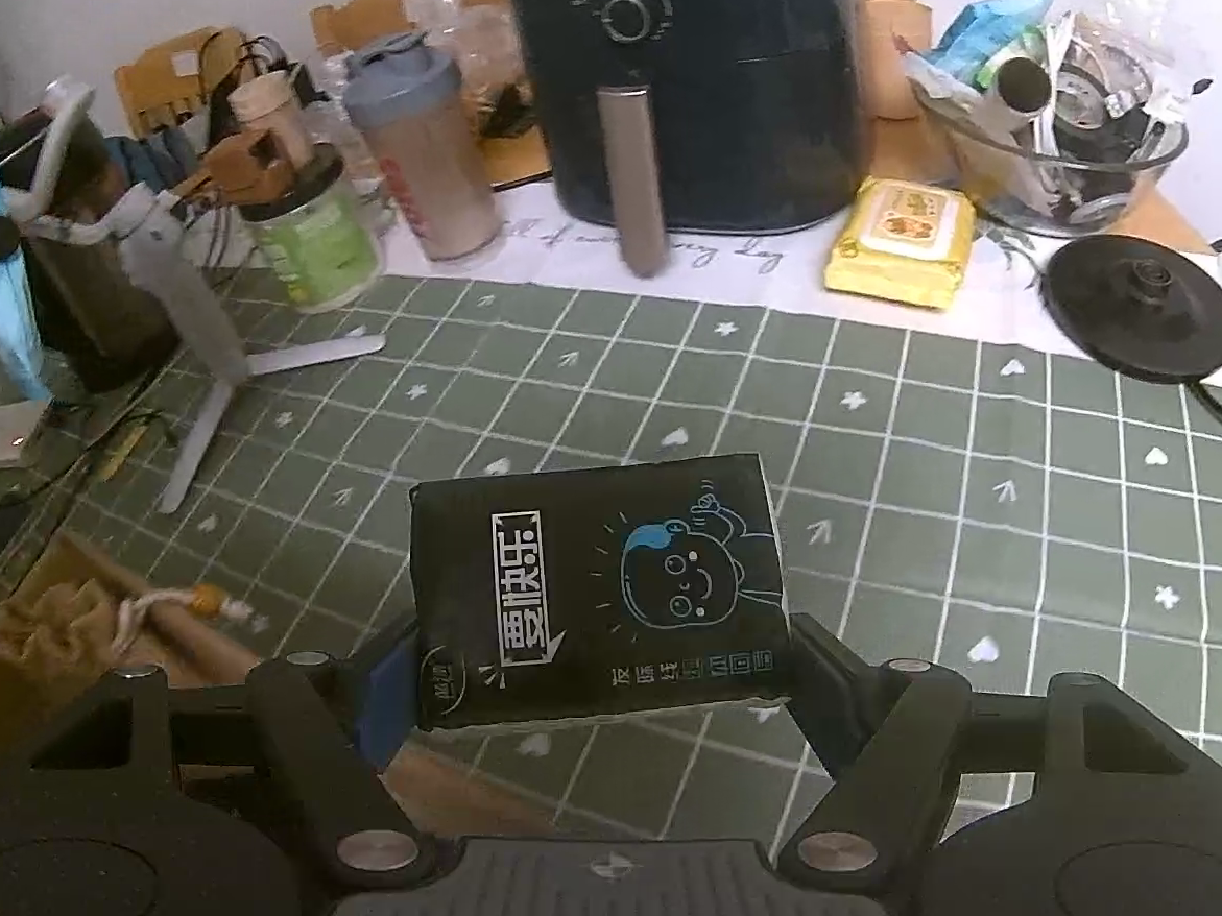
The real-world length of the black box comes to approximately 6.0 cm.
The real width of the black box is roughly 4.1 cm.
Comparing the black box with the black air fryer, the object at greater depth is the black air fryer.
